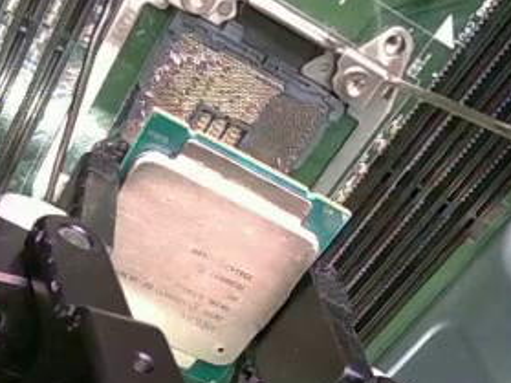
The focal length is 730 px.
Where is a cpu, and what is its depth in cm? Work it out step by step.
Pixel: (209, 235)
Edges: (118, 196), (284, 301)
Span in pixels = √((284 - 118)² + (301 - 196)²) = 196 px
Physical span ≈ 4.2 cm
Depth = focal length · physical span / span in pixels = 730 · 4.2 / 196 = 15.6 cm
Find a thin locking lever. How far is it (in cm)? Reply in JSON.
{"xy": [504, 131], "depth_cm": 14.3}
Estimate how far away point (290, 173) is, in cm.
20.3
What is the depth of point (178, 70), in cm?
18.7
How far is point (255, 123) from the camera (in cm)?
19.5
